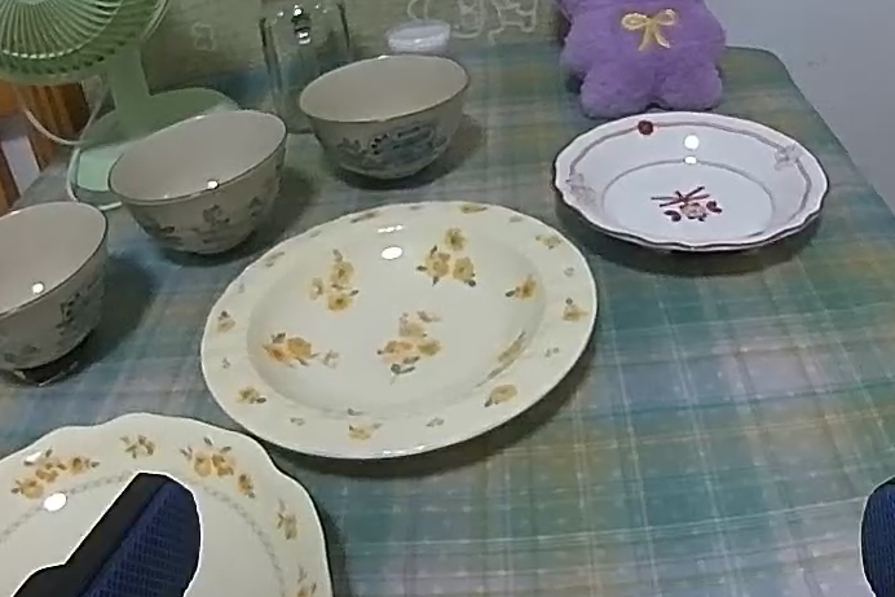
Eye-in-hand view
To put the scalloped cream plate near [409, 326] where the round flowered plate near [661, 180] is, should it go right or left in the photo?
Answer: right
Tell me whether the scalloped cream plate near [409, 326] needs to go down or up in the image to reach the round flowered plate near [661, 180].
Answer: up
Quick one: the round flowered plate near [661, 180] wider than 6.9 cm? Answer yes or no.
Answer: Yes.
